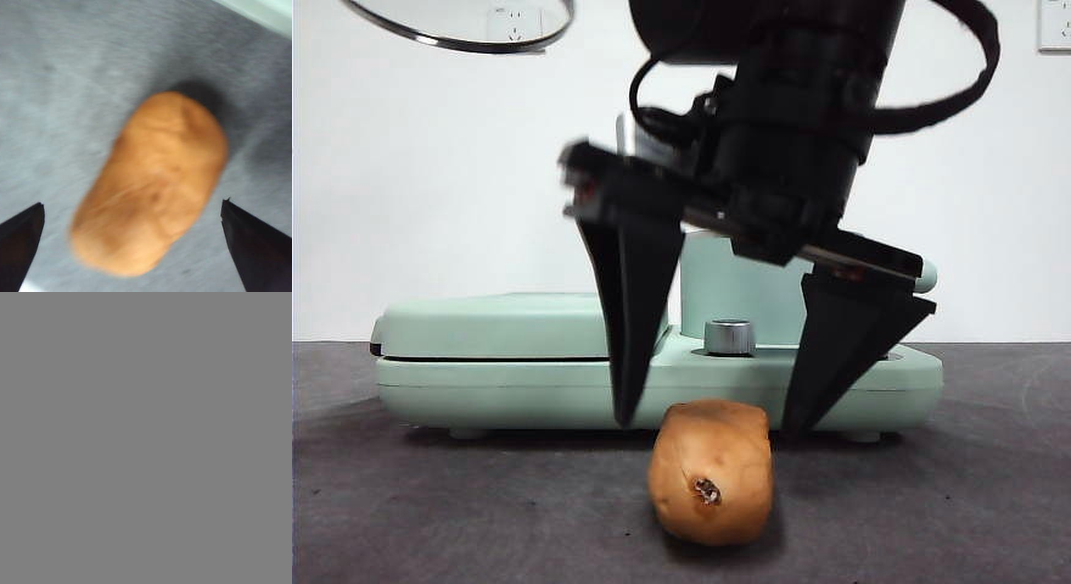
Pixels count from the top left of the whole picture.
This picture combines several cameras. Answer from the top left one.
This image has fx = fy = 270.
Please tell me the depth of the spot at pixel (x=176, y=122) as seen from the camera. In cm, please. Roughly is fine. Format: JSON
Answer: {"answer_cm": 12}
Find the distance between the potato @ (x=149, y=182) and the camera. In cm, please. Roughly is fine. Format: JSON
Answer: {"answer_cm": 12}
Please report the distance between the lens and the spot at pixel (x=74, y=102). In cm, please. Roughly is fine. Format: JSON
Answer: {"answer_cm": 16}
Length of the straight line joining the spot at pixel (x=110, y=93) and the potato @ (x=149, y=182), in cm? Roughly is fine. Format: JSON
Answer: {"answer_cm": 6}
